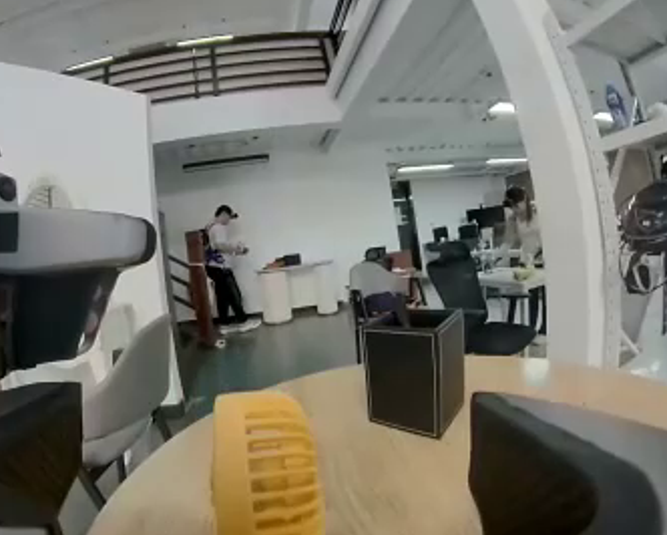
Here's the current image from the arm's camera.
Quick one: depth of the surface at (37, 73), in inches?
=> around 49.0 inches
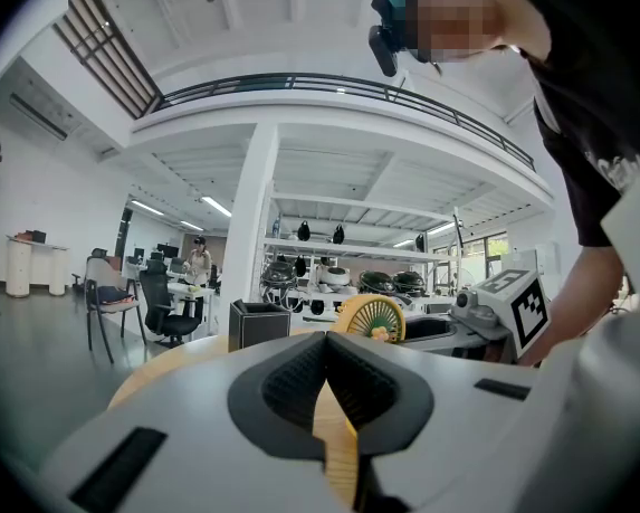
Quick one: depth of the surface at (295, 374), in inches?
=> around 3.3 inches
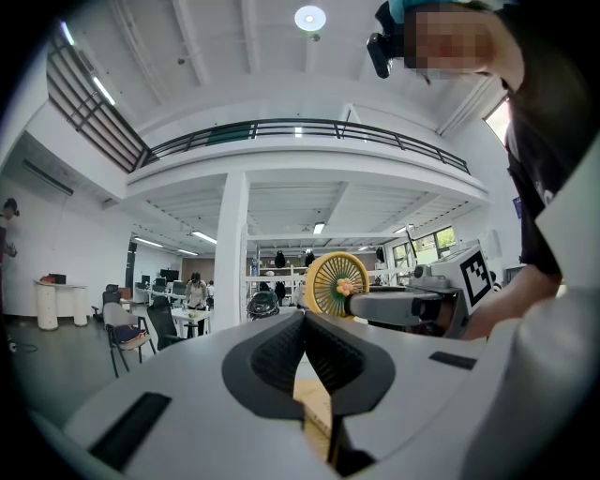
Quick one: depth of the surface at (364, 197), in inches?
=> around 102.7 inches
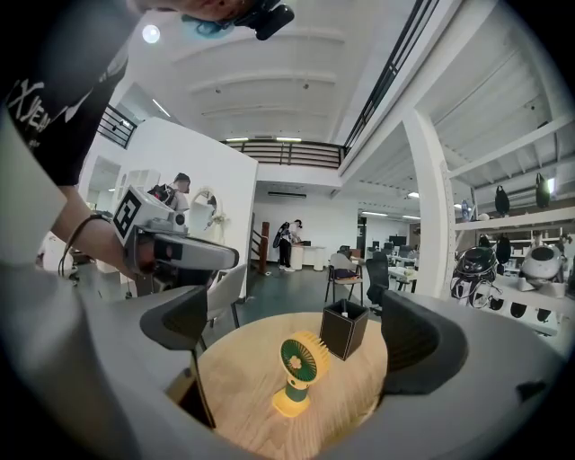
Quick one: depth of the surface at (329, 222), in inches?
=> around 166.7 inches
